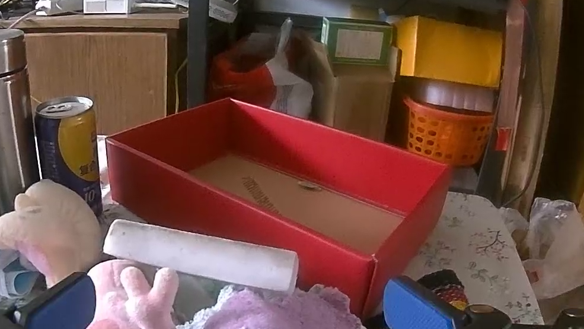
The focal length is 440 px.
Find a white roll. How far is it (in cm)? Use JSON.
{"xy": [201, 253], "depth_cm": 21.0}
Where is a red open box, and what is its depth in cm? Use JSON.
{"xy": [273, 179], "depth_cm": 48.5}
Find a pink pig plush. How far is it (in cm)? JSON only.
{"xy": [118, 328], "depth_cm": 19.4}
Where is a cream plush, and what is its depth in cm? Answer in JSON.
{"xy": [53, 227], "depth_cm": 27.8}
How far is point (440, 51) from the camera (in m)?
0.699
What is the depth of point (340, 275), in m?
0.276
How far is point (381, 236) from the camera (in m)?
0.391
